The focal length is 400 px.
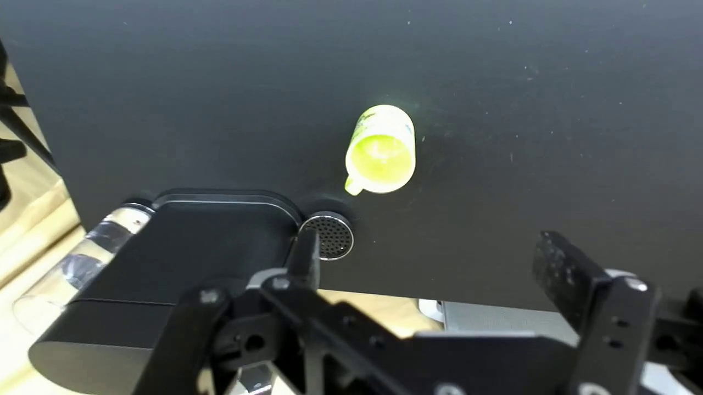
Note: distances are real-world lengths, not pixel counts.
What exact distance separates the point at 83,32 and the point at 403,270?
61.0 centimetres

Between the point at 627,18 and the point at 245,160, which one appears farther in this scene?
the point at 245,160

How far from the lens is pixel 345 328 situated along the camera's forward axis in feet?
0.291

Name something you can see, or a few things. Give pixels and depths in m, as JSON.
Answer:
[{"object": "drip tray", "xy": [334, 235], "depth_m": 0.663}, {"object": "cup", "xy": [381, 149], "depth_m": 0.536}, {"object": "coffee machine", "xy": [192, 252], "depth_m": 0.563}, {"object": "handle", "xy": [353, 187], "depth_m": 0.544}]

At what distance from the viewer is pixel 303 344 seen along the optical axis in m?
0.097

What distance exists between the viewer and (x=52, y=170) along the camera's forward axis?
4.789 ft

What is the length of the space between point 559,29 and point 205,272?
0.533m

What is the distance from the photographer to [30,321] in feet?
1.811

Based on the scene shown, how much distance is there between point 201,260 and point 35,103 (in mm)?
379

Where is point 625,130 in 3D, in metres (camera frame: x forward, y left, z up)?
(0.541, -0.365, 0.093)

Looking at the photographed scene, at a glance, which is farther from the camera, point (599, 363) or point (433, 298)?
point (433, 298)

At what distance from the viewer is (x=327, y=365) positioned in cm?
9.7

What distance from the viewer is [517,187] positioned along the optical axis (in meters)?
0.608

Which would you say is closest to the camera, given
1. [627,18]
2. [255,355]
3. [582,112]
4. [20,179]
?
[255,355]

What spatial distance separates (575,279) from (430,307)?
753 millimetres

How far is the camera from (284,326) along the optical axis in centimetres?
10.6

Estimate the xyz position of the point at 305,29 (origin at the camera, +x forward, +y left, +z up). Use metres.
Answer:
(0.519, 0.063, 0.219)

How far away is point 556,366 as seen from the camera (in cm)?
8.6
